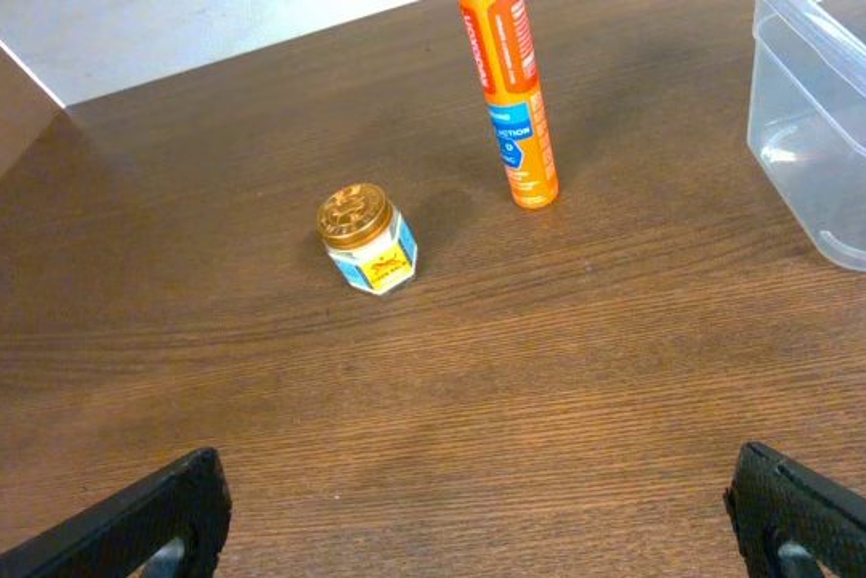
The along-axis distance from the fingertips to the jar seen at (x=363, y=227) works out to 7.0 inches.
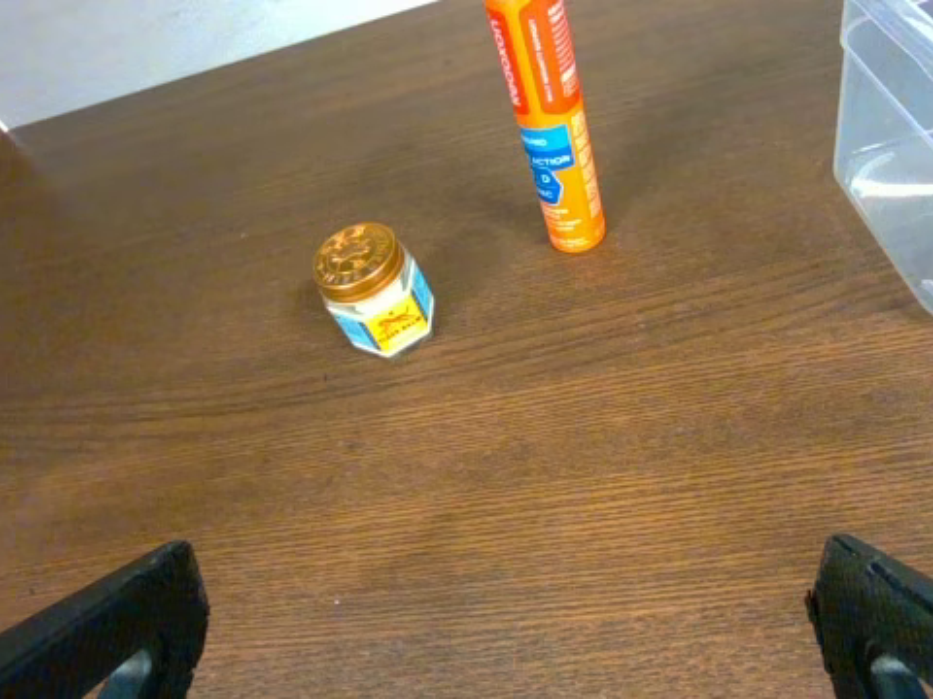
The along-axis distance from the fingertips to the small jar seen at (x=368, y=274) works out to 7.0 inches.
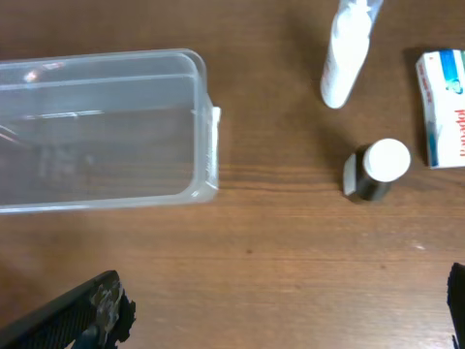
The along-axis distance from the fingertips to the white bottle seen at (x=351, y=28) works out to 7.8 inches.
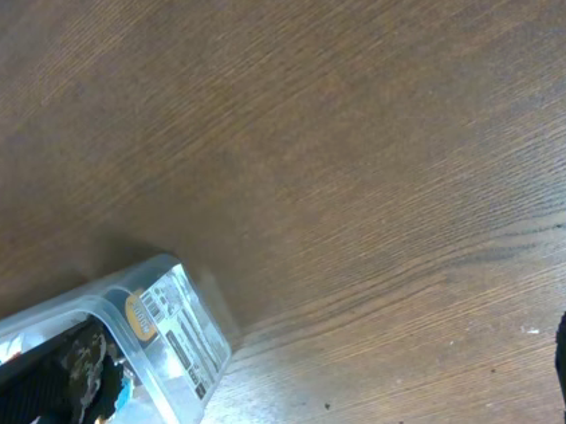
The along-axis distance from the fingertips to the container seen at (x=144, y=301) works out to 6.3 inches.
